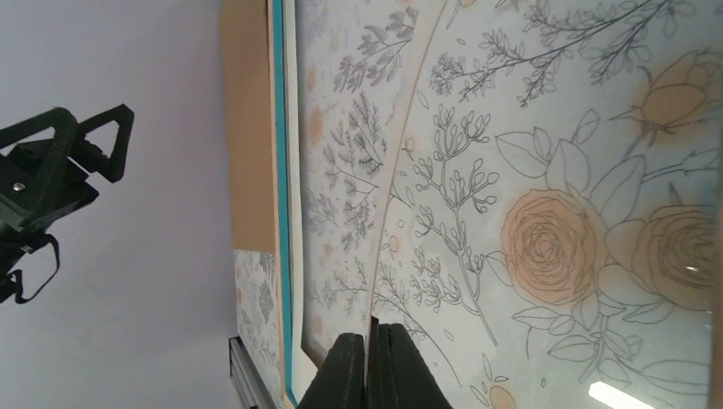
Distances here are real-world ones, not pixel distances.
Question: I'd like to know the distance between the spot at (194, 213) and the spot at (323, 289). A rough figure will do. Don't use digits.
Answer: forty-seven centimetres

Question: Which of these is closer to the viewer: the spot at (281, 182) or the spot at (503, 210)?
Answer: the spot at (503, 210)

Question: Check whether the spot at (194, 213) lies at a greater depth than the spot at (323, 289). Answer yes or no.
Answer: yes

